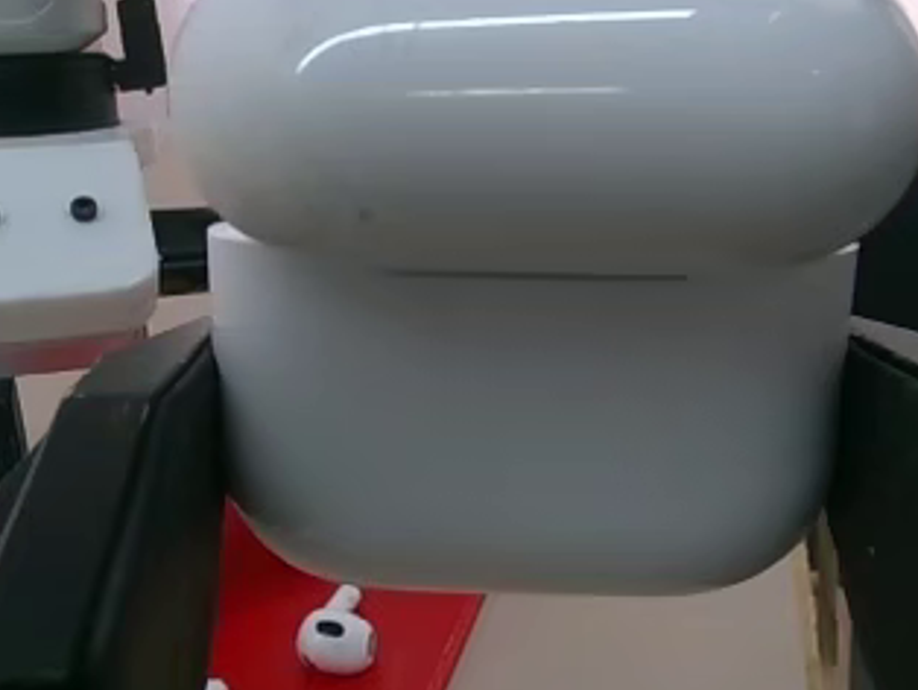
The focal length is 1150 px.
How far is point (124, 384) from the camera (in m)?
0.08
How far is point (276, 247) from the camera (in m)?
0.08
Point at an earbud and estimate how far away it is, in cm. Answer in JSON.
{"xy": [337, 641], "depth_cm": 25.7}
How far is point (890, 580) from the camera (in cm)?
8.3
